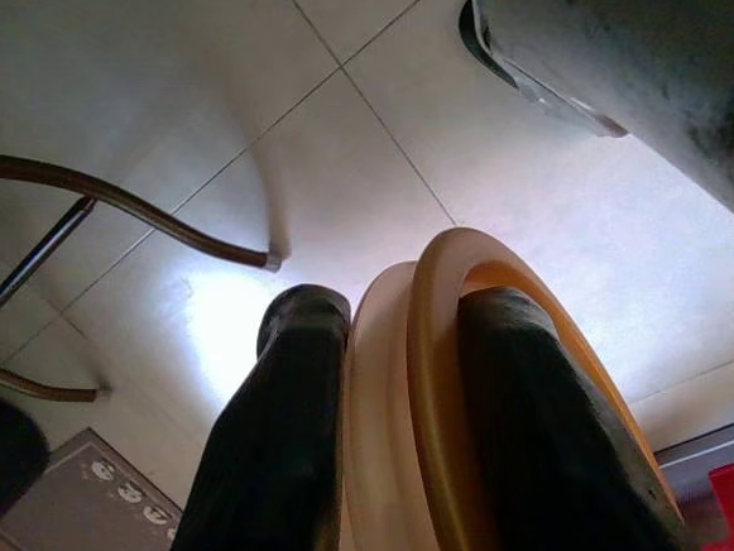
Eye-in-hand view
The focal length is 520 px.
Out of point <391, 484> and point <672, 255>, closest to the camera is point <391, 484>.
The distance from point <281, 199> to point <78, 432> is 57.1 centimetres.
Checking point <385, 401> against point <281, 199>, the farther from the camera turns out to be point <281, 199>.
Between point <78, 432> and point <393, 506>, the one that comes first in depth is point <393, 506>.
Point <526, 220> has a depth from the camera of 60.5 centimetres.
